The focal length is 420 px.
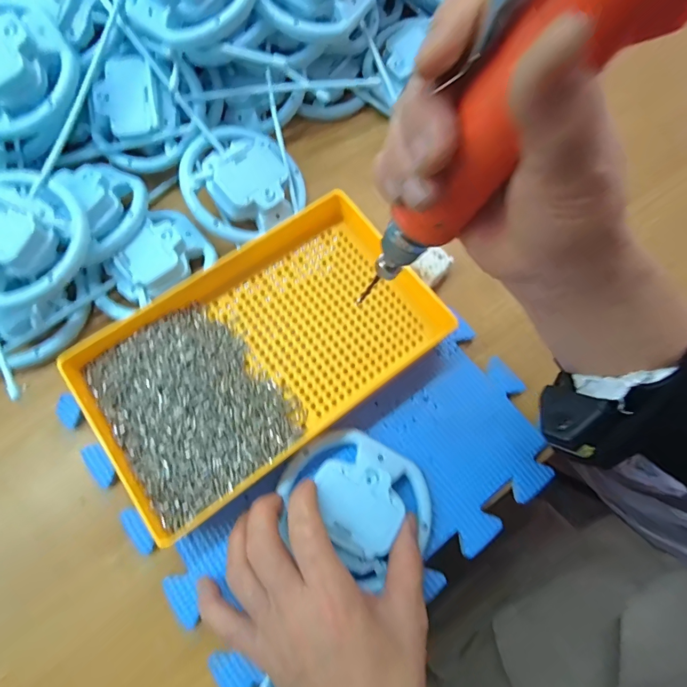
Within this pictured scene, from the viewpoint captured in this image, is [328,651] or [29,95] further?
[29,95]

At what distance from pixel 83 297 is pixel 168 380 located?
4.70 inches

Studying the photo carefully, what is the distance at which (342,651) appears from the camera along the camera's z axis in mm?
203

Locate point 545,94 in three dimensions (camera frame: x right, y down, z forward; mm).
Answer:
(50, -61, 103)

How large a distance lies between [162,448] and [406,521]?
16.6cm

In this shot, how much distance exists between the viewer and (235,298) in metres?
0.332

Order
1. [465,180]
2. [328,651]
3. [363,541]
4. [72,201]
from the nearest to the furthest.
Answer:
[465,180]
[328,651]
[363,541]
[72,201]

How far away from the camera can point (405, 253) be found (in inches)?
7.98

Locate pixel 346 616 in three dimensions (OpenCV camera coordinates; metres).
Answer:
(0.001, 0.138, 0.211)

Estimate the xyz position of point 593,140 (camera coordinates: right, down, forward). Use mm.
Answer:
(75, -61, 125)

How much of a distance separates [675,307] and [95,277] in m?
0.395

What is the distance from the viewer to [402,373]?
0.325m

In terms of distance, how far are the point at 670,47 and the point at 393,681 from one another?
33.36 inches

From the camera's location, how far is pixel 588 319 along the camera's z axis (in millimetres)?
198

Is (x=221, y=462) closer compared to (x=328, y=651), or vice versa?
(x=328, y=651)

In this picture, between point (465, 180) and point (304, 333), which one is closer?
point (465, 180)

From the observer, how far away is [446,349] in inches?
13.13

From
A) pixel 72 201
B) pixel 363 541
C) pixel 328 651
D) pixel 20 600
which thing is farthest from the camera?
pixel 20 600

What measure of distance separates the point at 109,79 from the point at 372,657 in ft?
1.466

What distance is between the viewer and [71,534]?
1.884 ft

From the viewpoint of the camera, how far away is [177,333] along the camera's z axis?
0.307 m

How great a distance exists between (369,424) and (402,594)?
111 millimetres

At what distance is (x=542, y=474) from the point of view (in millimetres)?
302
